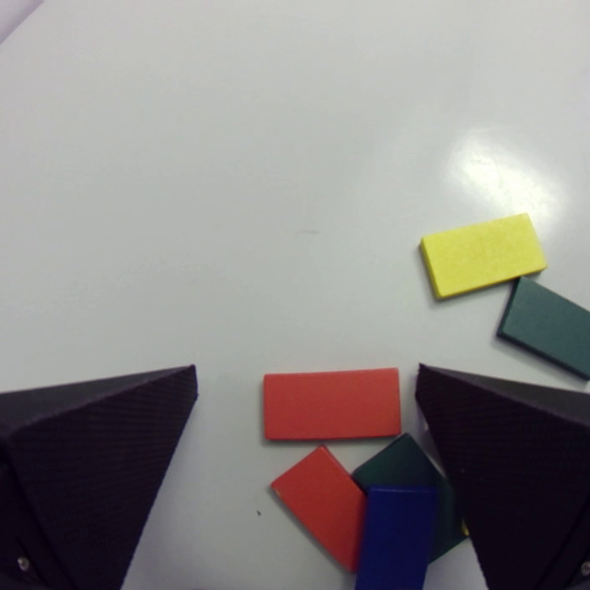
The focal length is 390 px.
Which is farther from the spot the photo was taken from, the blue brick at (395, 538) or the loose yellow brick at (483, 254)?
The loose yellow brick.

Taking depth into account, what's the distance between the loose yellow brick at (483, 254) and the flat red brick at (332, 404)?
About 6.8 centimetres.

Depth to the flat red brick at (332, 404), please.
About 11.2 centimetres.

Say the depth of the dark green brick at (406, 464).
About 10.4 centimetres.

